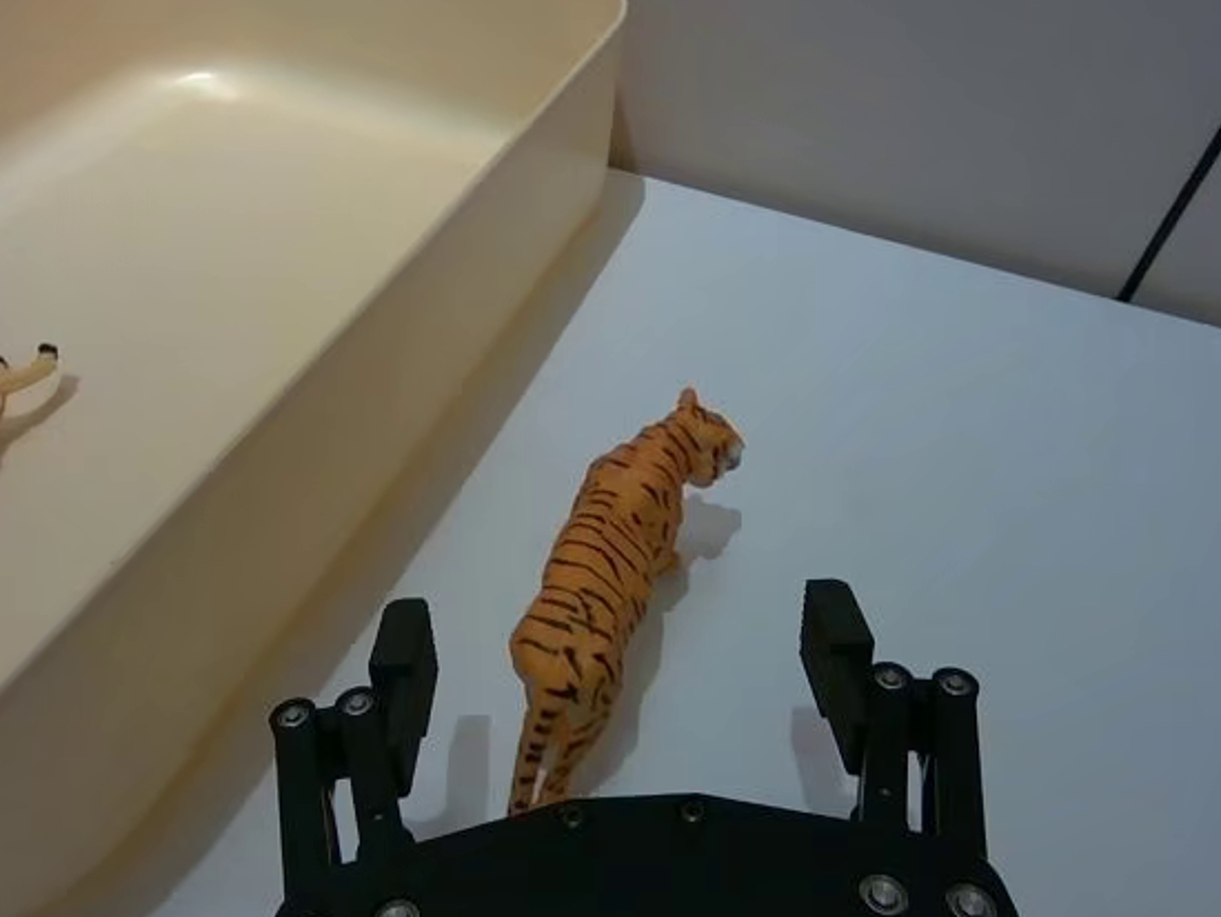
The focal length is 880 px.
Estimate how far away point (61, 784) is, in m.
0.16
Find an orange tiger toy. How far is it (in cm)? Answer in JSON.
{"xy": [611, 540], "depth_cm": 18.8}
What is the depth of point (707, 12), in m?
0.32
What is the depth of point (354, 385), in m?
0.20
